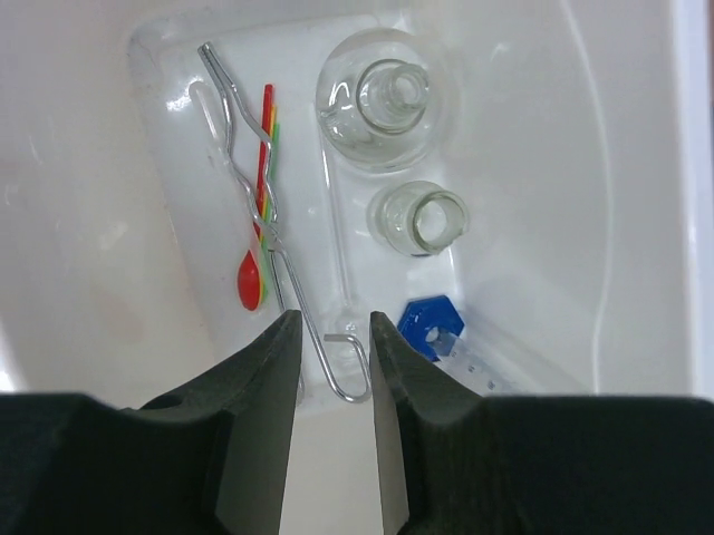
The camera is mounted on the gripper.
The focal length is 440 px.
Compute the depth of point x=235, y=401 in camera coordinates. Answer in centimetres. 7.4
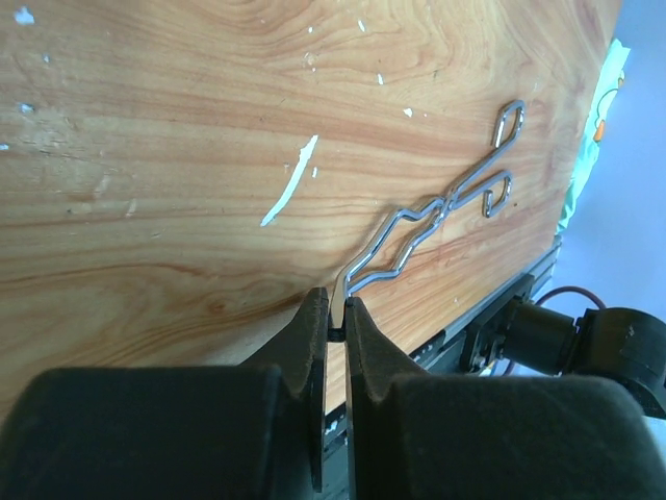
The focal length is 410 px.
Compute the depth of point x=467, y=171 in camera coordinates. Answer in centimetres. 24.2
